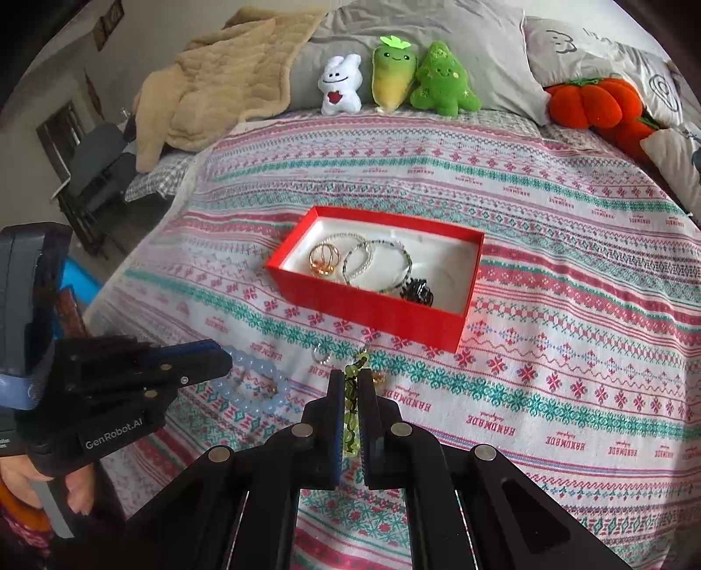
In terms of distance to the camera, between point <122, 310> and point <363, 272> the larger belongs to point <122, 310>.
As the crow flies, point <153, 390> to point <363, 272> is 0.189 metres.
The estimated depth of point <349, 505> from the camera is 0.152 metres.
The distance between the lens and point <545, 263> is 0.228 metres.
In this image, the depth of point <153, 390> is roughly 0.102 metres.
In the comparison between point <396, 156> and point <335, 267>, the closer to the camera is point <335, 267>.
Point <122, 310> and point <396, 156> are 0.524 metres apart.
